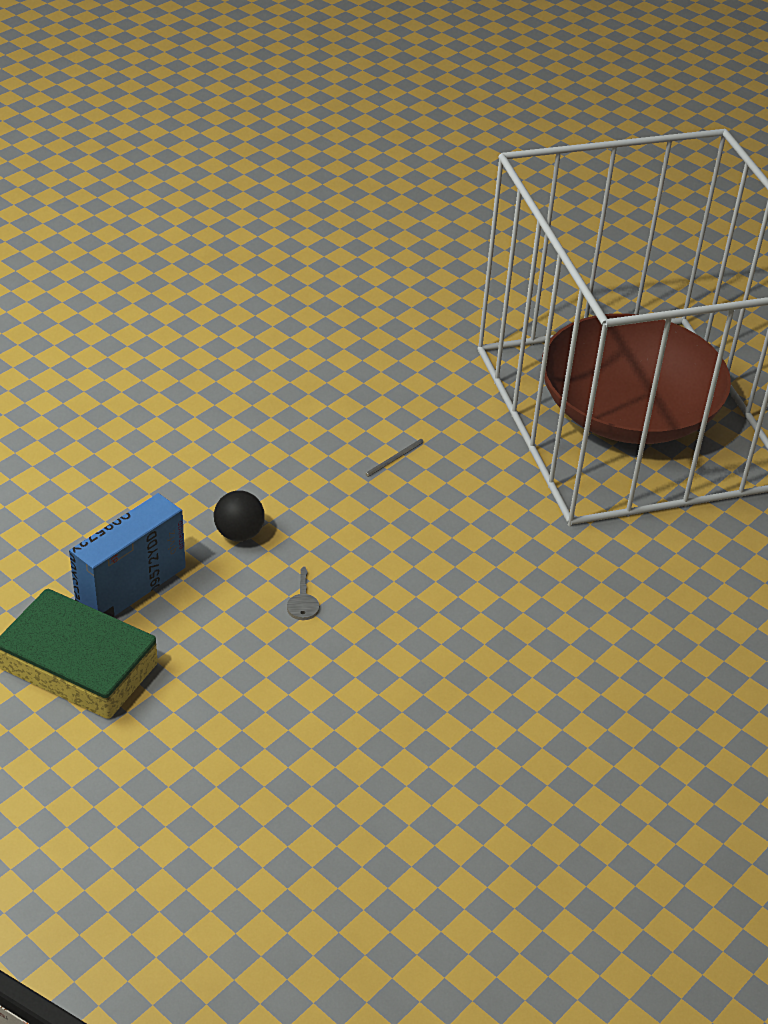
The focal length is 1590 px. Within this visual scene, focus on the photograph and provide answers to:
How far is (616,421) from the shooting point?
1.474 meters

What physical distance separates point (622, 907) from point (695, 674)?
0.230 m

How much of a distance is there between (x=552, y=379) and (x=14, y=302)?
0.536 meters

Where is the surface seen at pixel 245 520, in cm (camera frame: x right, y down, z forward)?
(-11.4, 0.7, 131.3)

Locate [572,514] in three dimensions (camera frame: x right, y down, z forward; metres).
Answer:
(0.162, 0.002, 1.364)

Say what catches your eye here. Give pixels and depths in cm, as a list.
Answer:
- box [129, 556]: 124.7 cm

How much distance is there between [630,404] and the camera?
4.898 feet

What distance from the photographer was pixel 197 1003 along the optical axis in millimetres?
1032

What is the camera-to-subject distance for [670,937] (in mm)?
1084

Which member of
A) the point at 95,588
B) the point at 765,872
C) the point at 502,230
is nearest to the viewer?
the point at 765,872

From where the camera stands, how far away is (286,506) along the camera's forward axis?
1.376 metres

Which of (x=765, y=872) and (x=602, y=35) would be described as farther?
(x=602, y=35)

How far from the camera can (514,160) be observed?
180.8 cm

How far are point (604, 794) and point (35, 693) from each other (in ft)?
1.429

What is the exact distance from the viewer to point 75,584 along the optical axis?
4.119 ft

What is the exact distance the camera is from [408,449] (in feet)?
4.699

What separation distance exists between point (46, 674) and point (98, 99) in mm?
904

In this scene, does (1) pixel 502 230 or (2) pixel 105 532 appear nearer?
(2) pixel 105 532
